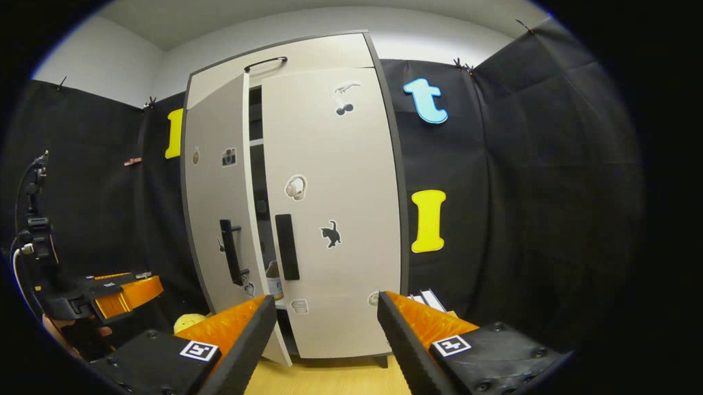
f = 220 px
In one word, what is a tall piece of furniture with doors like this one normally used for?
Storage
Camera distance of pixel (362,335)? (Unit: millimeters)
422
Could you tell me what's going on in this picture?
A gripper with orange fingers faces a tall pale cabinet with its left door slightly open, surrounded by black sheeting on the walls.
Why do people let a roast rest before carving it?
Resting lets the juices settle back into the meat so it stays moist when cut.
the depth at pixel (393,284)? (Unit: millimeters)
421
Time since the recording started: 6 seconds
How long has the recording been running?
The recording has been running for 6 seconds.
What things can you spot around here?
Cabinet, stickers, black handles, letter shapes, black sheeting, gripper fingers, square markers
